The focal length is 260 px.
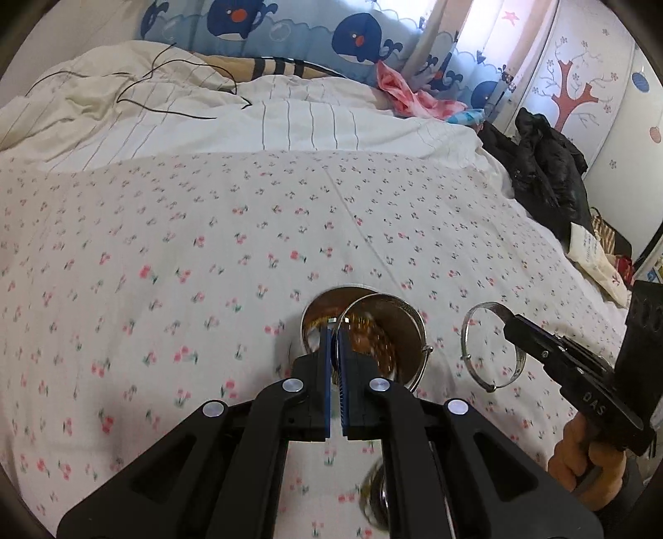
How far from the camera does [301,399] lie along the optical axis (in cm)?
7.4

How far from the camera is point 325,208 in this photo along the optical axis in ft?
1.10

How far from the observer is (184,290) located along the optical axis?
200 mm

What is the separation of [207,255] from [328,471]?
0.22 meters

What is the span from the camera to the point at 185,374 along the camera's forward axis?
0.508 ft

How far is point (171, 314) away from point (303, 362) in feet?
0.49

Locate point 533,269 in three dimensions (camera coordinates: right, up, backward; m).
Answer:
(0.404, 0.001, -0.389)

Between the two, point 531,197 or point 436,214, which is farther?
point 531,197

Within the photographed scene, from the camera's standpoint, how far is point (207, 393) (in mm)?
152

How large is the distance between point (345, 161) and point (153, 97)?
510 mm

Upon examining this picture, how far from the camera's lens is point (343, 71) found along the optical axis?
2.599 feet

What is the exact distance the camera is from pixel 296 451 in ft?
0.48

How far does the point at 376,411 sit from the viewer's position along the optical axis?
70mm

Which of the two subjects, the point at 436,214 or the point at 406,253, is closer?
the point at 406,253

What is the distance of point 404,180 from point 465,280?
9.17 inches

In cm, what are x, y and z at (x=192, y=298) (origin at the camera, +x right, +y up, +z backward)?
(-11.9, -2.4, -19.9)

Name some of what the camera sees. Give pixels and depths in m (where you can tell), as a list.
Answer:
- black cable (119,98)
- wider silver bangle (489,387)
- thin silver bangle (373,299)
- round metal jewelry bowl (404,331): 0.205 m
- bedsheet (207,257): 0.233 m
- crumpled white duvet (166,120): 0.385 m

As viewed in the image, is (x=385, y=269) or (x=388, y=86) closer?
(x=385, y=269)
